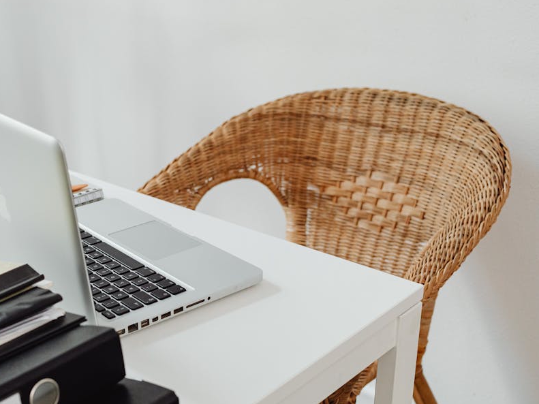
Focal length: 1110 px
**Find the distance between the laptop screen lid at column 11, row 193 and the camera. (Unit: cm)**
126 cm

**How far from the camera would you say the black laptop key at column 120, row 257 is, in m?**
1.41 m

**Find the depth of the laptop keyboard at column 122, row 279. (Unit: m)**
1.36 m

